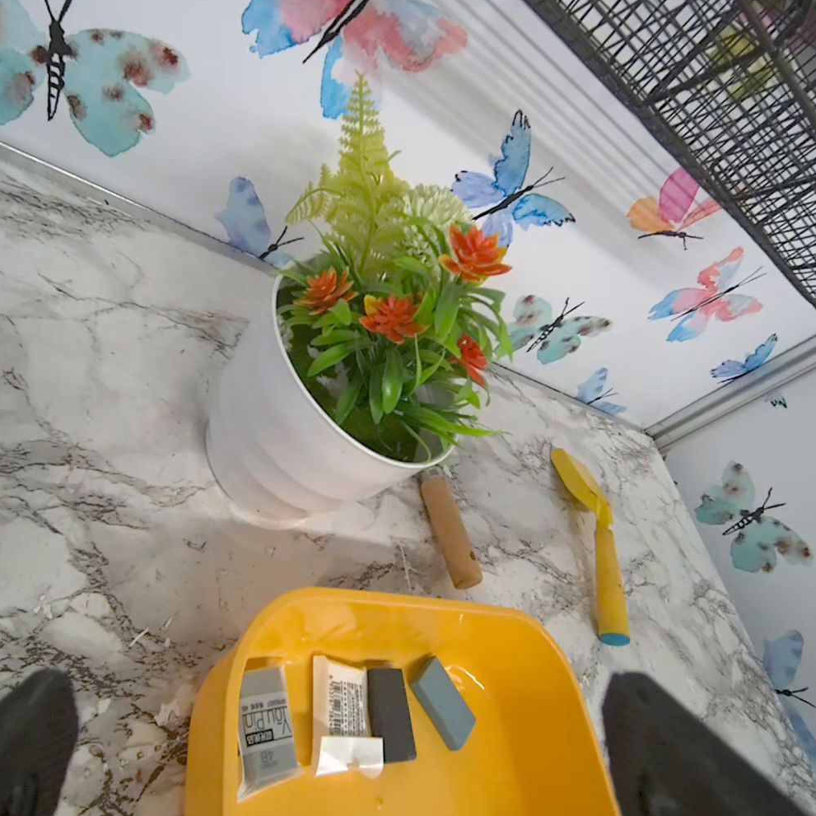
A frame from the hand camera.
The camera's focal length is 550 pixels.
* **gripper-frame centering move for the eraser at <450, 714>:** right 7.1 cm, down 23.6 cm
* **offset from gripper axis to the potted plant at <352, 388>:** right 0.9 cm, down 3.8 cm
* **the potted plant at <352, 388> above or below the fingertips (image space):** above
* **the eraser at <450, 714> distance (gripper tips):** 29.0 cm
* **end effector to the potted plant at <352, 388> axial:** 17.8 cm
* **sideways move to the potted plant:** right 0.9 cm
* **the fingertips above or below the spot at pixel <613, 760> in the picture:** above
